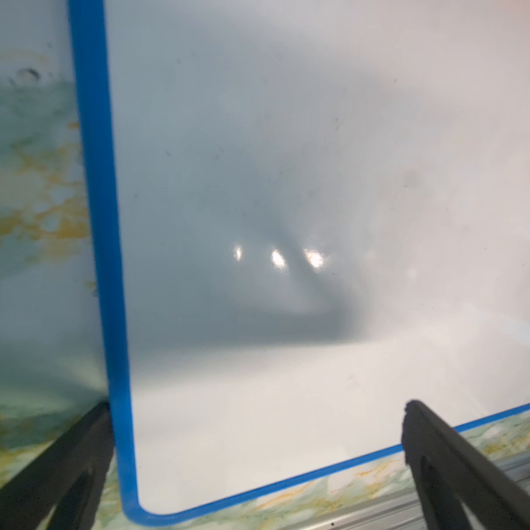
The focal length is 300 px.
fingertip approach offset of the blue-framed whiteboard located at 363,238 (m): 0.02
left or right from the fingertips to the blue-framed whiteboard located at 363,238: right
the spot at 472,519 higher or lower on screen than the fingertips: lower
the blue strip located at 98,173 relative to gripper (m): 0.03 left, 0.07 up, 0.00 back
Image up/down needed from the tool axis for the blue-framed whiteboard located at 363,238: up
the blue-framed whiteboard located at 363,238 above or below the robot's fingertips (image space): above
